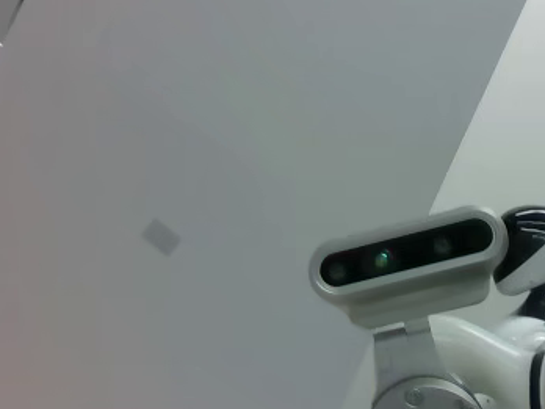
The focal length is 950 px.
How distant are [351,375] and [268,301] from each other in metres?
0.097

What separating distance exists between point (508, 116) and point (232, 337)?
197.2 cm

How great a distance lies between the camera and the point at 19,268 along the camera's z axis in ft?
2.716

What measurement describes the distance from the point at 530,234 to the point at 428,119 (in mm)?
1345

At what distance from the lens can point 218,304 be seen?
0.829 metres

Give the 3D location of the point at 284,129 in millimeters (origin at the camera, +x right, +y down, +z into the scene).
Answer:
(10, -66, 838)

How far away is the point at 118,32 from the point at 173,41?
48 mm

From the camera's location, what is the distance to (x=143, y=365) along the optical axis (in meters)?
0.824

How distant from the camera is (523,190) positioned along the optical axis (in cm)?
262.9

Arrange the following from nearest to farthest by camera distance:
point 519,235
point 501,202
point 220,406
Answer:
point 220,406 → point 519,235 → point 501,202

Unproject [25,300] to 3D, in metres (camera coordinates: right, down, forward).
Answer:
(-0.213, 0.083, 0.826)

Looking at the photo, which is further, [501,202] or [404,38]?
[501,202]

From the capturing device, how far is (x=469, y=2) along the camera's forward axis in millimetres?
843

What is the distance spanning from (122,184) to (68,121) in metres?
0.072

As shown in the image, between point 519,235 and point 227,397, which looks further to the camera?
point 519,235

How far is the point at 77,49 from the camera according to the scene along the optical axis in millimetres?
839

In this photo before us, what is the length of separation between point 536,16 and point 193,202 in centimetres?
205.9

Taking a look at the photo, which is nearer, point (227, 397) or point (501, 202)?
point (227, 397)

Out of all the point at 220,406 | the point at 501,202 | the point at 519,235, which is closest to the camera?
the point at 220,406

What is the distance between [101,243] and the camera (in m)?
0.831

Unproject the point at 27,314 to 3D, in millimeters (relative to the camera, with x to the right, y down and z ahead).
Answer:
(-211, 95, 825)

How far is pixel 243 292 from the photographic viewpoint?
83.0cm

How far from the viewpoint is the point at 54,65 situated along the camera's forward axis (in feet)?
2.749
